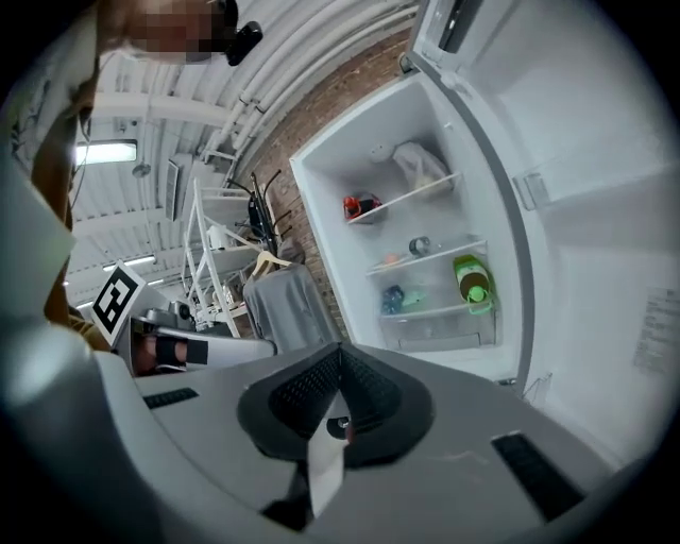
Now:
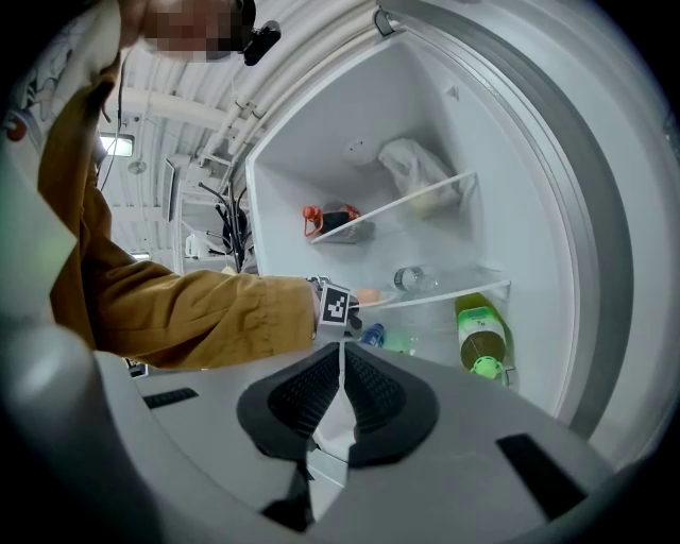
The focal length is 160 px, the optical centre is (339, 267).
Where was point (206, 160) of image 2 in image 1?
[210, 157]
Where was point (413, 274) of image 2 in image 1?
[423, 242]
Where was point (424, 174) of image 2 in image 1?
[427, 170]
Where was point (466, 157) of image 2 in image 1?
[456, 164]
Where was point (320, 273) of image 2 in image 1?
[355, 246]
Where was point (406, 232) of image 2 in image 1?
[413, 212]
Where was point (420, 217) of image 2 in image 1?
[424, 201]
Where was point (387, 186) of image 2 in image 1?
[398, 176]
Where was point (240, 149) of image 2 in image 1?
[245, 143]
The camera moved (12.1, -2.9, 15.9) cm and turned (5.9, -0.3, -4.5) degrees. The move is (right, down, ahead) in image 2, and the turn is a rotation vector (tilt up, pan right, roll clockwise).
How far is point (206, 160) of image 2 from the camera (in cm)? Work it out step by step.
Same point in image 1: (210, 157)
Lens distortion: too large to triangulate
Depth by eye ≈ 121.6 cm
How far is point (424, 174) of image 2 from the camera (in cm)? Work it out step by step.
Same point in image 1: (427, 170)
Lens distortion: too large to triangulate
Depth by eye ≈ 34.1 cm
